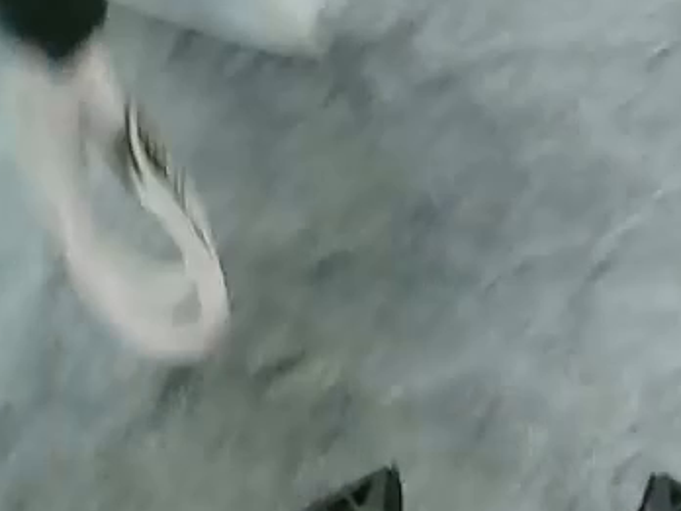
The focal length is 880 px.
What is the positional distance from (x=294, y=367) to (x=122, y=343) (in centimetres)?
4.4

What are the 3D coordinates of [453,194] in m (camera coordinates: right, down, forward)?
(0.031, -0.017, 0.245)

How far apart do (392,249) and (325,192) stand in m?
0.025

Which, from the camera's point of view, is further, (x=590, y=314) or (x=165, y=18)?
(x=165, y=18)

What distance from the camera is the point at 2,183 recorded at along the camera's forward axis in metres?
0.258

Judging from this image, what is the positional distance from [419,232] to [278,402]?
0.059 metres

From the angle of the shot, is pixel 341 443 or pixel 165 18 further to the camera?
pixel 165 18

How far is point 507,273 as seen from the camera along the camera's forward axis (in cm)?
23.3

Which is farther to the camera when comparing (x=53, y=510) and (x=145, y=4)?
(x=145, y=4)

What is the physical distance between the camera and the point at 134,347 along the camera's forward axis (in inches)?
9.18

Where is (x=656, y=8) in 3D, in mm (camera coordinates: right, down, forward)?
(98, -77, 271)

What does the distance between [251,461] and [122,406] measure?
36 millimetres

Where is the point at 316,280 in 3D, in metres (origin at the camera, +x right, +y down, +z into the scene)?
(-0.006, 0.007, 0.236)

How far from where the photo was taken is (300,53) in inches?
10.65

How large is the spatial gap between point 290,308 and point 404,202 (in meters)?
0.043

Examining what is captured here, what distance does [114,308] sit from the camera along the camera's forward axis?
231 millimetres

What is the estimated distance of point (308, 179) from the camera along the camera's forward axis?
25.1 centimetres

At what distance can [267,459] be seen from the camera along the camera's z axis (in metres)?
0.216

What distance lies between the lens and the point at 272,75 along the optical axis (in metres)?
0.268

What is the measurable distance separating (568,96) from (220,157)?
0.334ft

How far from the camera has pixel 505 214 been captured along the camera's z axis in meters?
0.241
